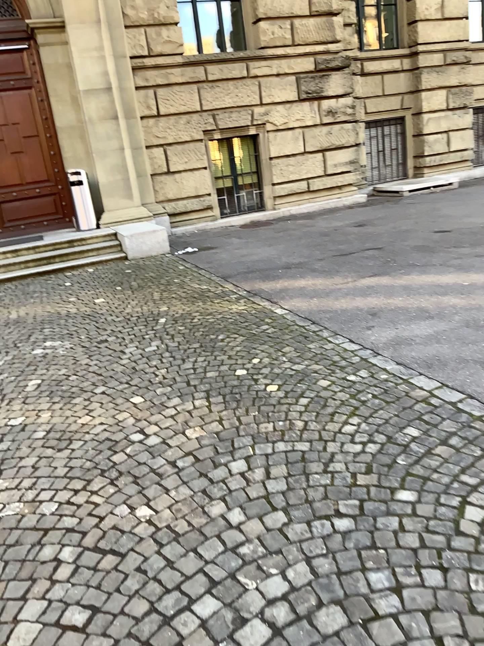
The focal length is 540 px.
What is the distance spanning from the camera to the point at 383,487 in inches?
90.4

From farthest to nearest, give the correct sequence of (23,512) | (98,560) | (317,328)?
1. (317,328)
2. (23,512)
3. (98,560)

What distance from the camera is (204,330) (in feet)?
14.8

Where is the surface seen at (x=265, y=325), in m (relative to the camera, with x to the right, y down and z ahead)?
(0.20, 0.08, 4.45)

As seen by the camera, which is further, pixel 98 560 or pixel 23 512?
pixel 23 512

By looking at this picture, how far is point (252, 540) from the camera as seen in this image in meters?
2.11

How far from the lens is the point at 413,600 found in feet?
5.73

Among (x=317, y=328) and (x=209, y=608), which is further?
(x=317, y=328)

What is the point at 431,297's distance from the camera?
181 inches

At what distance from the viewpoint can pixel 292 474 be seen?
247 cm

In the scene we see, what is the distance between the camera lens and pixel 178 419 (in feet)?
10.2

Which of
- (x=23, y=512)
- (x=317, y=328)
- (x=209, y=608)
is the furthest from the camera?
(x=317, y=328)

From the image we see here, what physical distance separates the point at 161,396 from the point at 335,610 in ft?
6.26

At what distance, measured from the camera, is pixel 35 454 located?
294 cm

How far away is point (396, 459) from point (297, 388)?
3.00 ft

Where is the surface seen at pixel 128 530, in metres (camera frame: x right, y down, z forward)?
(-0.47, 0.90, 2.25)

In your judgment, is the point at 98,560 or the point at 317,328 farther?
the point at 317,328

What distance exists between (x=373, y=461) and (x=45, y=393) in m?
2.33

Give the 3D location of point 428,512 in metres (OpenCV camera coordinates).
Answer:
(0.74, 0.78, 2.12)

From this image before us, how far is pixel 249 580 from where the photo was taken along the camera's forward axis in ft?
6.31

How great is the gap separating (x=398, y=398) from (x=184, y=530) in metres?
1.45

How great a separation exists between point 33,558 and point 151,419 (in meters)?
1.10

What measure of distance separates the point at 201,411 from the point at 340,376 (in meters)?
0.91
